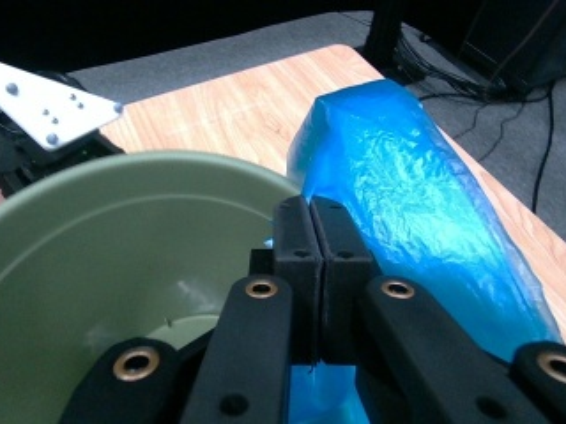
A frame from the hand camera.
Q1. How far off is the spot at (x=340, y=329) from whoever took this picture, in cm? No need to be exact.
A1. 8 cm

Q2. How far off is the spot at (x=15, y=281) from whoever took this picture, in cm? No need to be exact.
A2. 20 cm

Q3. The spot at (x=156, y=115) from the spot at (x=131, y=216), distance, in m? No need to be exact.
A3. 0.33 m

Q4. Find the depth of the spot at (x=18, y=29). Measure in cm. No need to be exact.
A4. 114 cm

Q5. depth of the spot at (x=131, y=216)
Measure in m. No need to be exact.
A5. 0.23 m

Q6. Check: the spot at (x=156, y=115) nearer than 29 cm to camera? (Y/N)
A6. N

